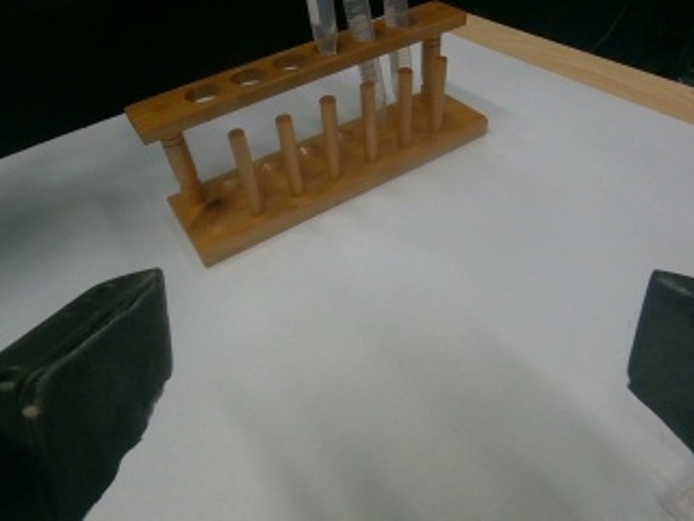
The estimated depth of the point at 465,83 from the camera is 44 centimeters.
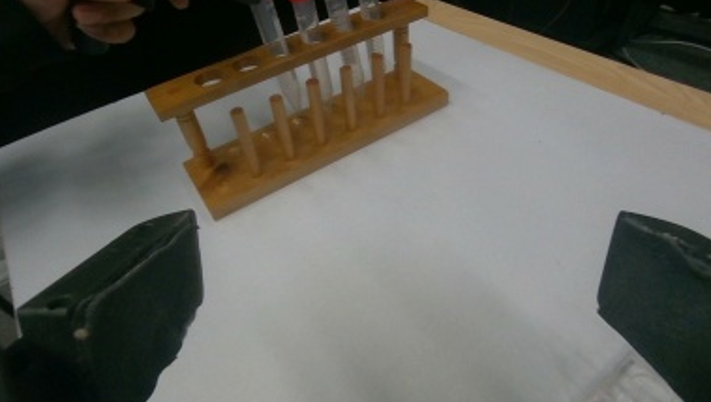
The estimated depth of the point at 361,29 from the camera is 33 centimeters.
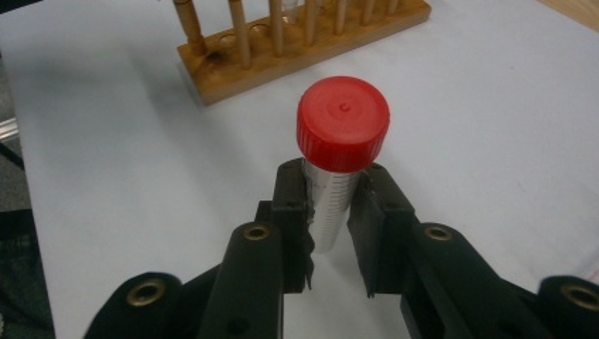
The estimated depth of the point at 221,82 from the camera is 25 centimeters.
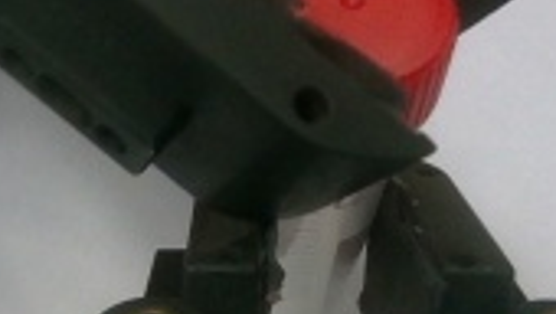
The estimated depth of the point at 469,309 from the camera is 9 centimeters.
